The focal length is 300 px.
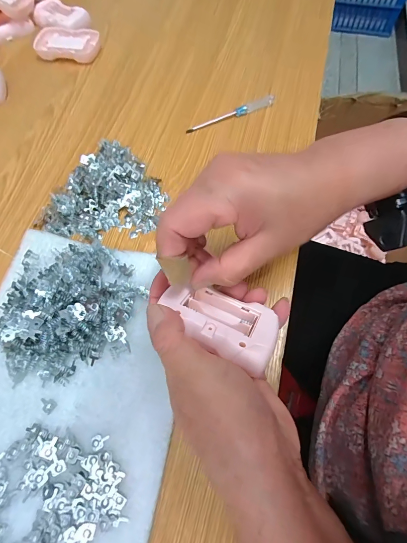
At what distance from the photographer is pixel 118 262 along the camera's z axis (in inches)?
11.34

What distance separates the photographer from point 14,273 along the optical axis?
28.1 cm

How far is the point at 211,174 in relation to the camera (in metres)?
0.177

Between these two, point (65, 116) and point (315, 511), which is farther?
point (65, 116)

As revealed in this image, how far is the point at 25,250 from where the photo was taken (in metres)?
0.295

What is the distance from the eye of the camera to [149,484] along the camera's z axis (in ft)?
0.716

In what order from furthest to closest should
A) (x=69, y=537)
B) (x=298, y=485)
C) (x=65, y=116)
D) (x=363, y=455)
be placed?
(x=65, y=116) → (x=363, y=455) → (x=69, y=537) → (x=298, y=485)

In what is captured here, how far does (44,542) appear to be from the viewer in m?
0.206

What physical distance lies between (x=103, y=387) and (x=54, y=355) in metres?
0.049

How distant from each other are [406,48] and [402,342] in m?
2.219

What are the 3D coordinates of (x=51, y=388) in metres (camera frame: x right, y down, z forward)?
(-0.126, 0.097, 0.246)

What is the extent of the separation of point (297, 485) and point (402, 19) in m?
2.523

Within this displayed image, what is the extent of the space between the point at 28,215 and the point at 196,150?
0.203m

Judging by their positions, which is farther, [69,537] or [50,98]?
[50,98]

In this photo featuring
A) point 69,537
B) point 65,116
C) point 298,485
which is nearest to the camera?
point 298,485

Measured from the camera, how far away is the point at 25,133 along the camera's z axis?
373 millimetres

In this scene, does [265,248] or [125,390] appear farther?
[125,390]

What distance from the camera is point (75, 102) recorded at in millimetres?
396

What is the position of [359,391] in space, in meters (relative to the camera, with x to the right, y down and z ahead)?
(0.156, 0.120, 0.298)

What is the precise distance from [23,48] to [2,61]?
38 millimetres

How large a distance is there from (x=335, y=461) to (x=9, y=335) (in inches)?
12.78

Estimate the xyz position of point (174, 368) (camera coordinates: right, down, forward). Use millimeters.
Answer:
(-16, 54, 166)

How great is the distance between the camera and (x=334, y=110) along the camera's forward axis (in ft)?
2.910
